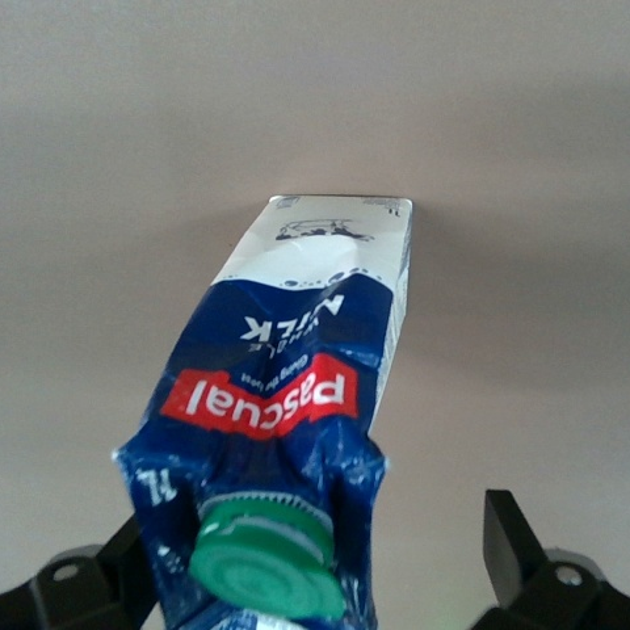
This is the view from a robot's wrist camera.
In 3D, how far are the fingertips from the green cap, in centimetres?
6.6 cm.
